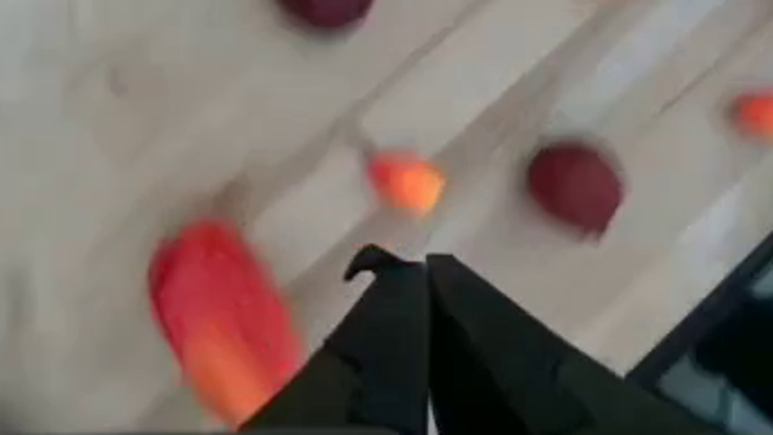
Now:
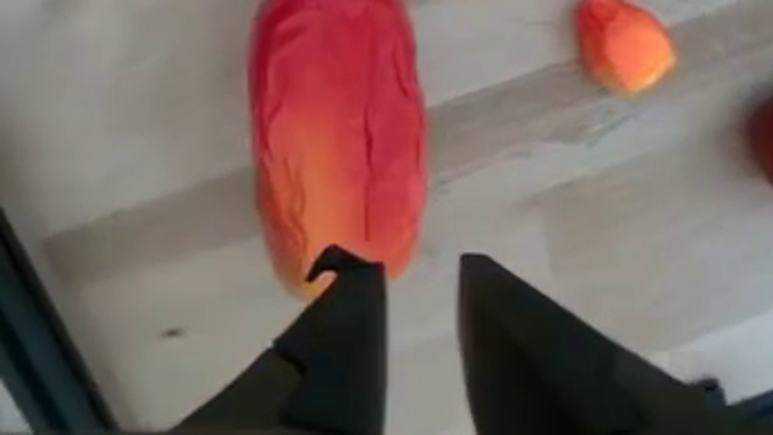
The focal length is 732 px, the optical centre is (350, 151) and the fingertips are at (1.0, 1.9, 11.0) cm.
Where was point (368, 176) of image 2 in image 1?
[259, 358]
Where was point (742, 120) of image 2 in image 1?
[523, 182]
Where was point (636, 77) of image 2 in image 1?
[425, 202]
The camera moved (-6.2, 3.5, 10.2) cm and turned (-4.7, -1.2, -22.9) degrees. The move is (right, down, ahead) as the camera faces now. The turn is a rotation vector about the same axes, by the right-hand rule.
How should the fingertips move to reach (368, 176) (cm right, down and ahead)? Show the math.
In image 1: (259, 358)
Lens distortion: small
Without the rotation = (259, 358) rotated by (4.7, 1.2, 22.9) degrees = (215, 248)
Disparity in x = 215 − 368 = -153 px
Pixels from centre = 215 − 350 = -135 px
Depth = (focal length × move right − pixels from centre × move ahead) ÷ disparity = (732 × (-6.2) − (-135) × 10.2) ÷ (-153) = (-4538.4 − (-1377)) ÷ (-153) = -3161.4 ÷ (-153) = 20.7 cm
Right of the camera = (x − centre x) × depth ÷ focal length = (368 − 350) × 20.7 ÷ 732 = 0.5 cm
Down from the camera = (y − centre y) × depth ÷ focal length = (176 − 151) × 20.7 ÷ 732 = 0.7 cm
Offset = (right, down, depth) − fingertips = (0.5, 0.7, 20.7) − (1.0, 1.9, 11.0) = (-0.5, -1.2, 9.7) cm
Would the fingertips close on that exact spot? no
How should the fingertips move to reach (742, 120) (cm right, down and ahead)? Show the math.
In image 1: (523, 182)
Lens distortion: small
Without the rotation = (523, 182) rotated by (4.7, 1.2, 22.9) degrees = (524, 192)
Disparity in x = 524 − 742 = -218 px
Pixels from centre = 524 − 350 = 174 px
Depth = (focal length × move right − pixels from centre × move ahead) ÷ disparity = (732 × (-6.2) − 174 × 10.2) ÷ (-218) = (-4538.4 − 1774.8) ÷ (-218) = -6313.2 ÷ (-218) = 29.0 cm
Right of the camera = (x − centre x) × depth ÷ focal length = (742 − 350) × 29.0 ÷ 732 = 15.5 cm
Down from the camera = (y − centre y) × depth ÷ focal length = (120 − 151) × 29.0 ÷ 732 = -1.2 cm
Offset = (right, down, depth) − fingertips = (15.5, -1.2, 29.0) − (1.0, 1.9, 11.0) = (14.5, -3.1, 18.0) cm
Would the fingertips close on that exact spot? no
